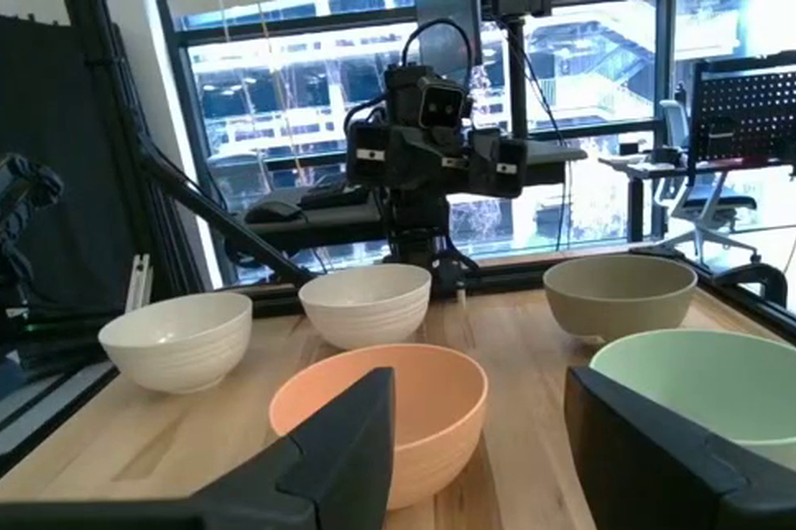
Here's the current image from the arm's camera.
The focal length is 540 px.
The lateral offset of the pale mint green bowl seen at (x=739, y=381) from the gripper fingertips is 21.0 centimetres right.
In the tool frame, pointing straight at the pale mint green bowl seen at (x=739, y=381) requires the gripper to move down.
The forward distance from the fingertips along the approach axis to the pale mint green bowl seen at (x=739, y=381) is 24.8 centimetres.
